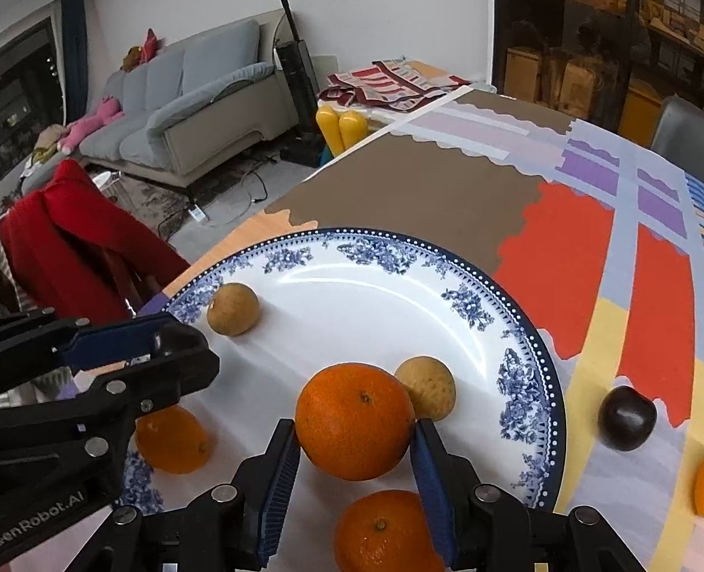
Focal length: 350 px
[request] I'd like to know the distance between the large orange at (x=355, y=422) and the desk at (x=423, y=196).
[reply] Roughly 198 mm.
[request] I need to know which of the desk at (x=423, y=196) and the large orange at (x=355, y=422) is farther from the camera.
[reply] I'd go with the desk.
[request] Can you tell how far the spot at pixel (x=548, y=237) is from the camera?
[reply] Roughly 215 mm from the viewpoint.
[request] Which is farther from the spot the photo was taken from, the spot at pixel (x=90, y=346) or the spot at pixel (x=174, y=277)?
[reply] The more distant is the spot at pixel (x=174, y=277).
